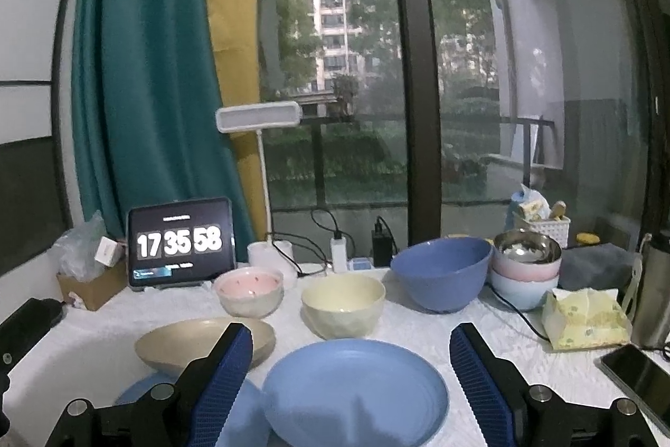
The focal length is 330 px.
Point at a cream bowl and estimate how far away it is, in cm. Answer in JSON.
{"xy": [350, 299], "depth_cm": 51.2}
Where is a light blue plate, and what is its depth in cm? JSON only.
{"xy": [245, 433], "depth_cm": 27.4}
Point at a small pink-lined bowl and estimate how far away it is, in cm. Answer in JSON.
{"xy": [242, 299], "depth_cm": 46.8}
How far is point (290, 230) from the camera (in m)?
0.83
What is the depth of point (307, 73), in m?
0.70
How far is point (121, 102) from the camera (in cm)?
55.8
